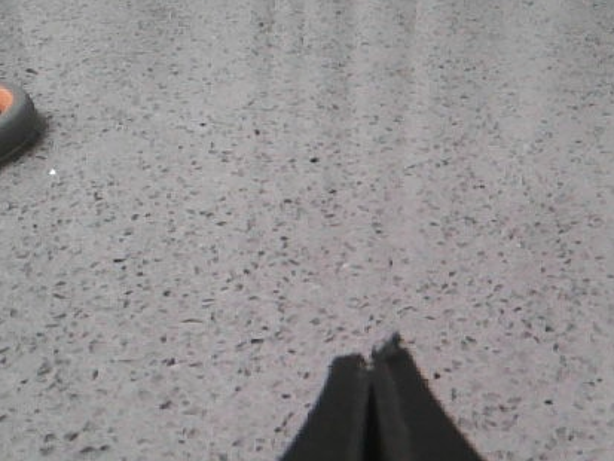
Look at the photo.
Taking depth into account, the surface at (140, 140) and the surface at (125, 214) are 43 millimeters apart.
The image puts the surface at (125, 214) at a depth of 224 millimeters.
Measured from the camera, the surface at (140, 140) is 257 millimeters away.
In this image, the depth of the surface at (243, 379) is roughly 173 millimeters.
